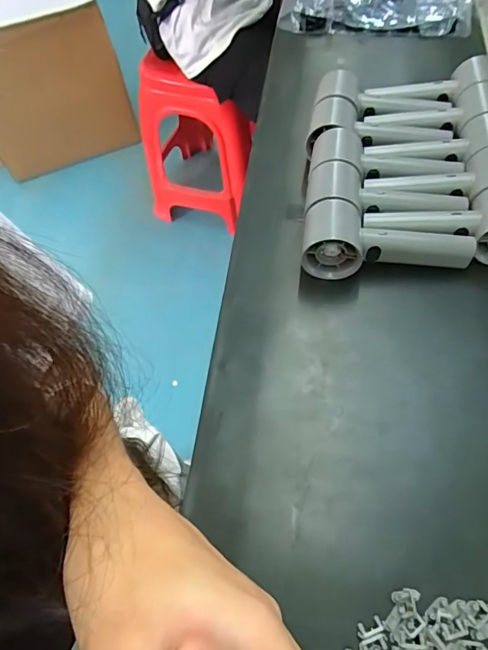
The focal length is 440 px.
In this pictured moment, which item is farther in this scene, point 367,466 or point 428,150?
point 428,150

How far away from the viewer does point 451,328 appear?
1.309 ft

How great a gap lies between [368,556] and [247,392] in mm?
158

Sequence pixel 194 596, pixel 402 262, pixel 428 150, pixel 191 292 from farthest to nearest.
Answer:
pixel 191 292 → pixel 428 150 → pixel 402 262 → pixel 194 596

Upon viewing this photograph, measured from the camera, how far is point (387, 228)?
422mm

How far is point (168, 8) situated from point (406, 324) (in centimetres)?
97.2

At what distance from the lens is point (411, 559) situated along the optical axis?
0.973 feet

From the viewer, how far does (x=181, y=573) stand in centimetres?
14.9

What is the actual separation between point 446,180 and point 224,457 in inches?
13.84

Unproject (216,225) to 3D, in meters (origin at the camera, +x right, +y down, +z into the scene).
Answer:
(-0.090, -0.335, 1.502)

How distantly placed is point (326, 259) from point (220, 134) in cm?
93.0

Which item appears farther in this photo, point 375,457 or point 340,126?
point 340,126

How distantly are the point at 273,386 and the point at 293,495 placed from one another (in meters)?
0.093

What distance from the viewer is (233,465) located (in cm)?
35.0

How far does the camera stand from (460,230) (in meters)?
0.410

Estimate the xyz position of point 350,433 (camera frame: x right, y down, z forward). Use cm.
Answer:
(8.8, 9.0, 35.3)

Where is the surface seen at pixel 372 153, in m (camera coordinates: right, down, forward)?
(0.141, -0.185, 0.481)

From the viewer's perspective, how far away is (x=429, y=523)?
0.310m

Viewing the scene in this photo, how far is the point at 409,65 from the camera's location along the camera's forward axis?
0.684 m

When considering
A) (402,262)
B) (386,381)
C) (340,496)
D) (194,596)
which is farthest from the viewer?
(402,262)

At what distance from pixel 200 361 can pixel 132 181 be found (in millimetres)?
723

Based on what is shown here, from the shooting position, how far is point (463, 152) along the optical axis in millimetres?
460

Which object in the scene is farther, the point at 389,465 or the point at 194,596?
the point at 389,465
